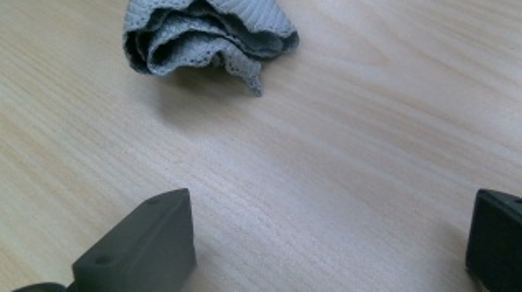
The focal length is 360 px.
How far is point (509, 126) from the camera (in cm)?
12.9
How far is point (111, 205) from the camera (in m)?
0.115
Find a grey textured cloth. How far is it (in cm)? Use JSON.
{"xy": [194, 28], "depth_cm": 11.7}
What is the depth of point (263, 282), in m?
0.103
